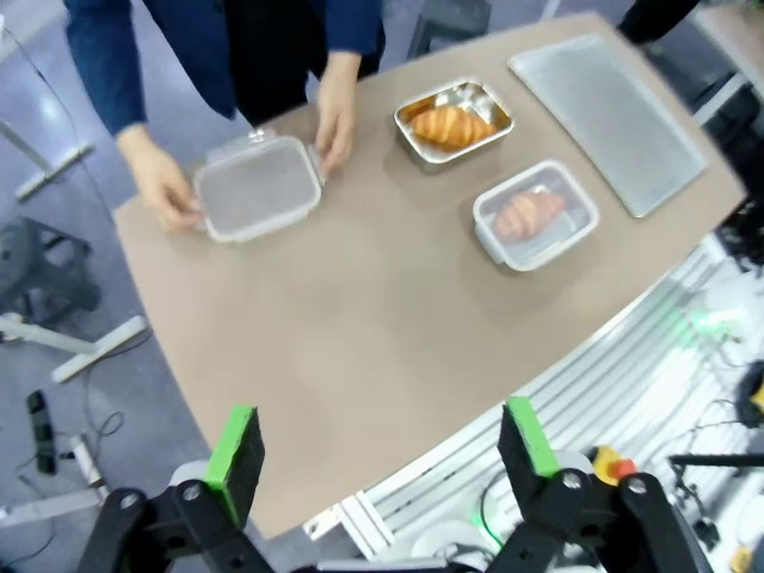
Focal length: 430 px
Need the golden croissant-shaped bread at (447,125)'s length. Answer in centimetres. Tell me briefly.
In real life, the golden croissant-shaped bread at (447,125) is about 11.3 centimetres long.
